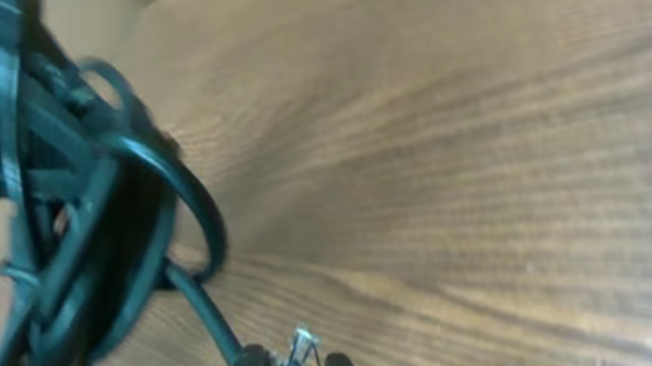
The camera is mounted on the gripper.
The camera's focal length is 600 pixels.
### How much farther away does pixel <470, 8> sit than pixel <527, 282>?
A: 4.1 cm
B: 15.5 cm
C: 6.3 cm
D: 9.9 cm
D: 9.9 cm

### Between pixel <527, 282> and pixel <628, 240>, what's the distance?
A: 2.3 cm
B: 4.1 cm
B: 4.1 cm

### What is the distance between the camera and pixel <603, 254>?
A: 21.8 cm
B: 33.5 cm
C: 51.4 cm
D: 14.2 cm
A: 21.8 cm

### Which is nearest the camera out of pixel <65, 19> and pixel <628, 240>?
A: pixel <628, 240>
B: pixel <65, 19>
A: pixel <628, 240>

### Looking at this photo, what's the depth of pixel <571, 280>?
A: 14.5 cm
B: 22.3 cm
B: 22.3 cm

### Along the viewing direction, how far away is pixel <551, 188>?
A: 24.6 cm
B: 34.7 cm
A: 24.6 cm

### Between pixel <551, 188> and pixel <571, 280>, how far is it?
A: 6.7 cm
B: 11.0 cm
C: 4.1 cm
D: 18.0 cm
C: 4.1 cm

